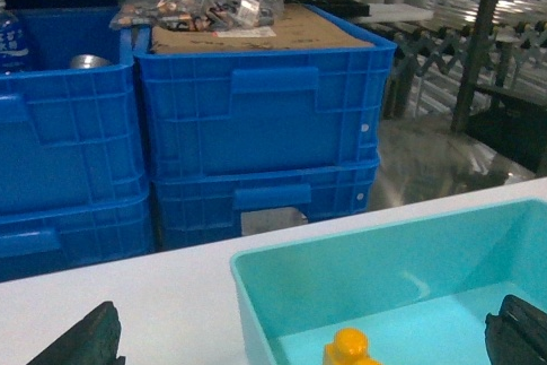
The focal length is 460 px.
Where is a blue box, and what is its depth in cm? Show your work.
Pixel: (228, 113)
Endpoints: (145, 105), (384, 81)
Span in the image = √((384 - 145)² + (105 - 81)²) = 240 px
Real span ≈ 30.3 cm
Depth = focal length × real span / span in the image = 460 × 30.3 / 240 = 58.1 cm
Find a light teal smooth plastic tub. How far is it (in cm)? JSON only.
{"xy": [418, 283], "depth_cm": 44.3}
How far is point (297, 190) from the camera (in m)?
0.619
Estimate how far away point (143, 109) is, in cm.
56.4
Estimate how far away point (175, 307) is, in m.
0.453
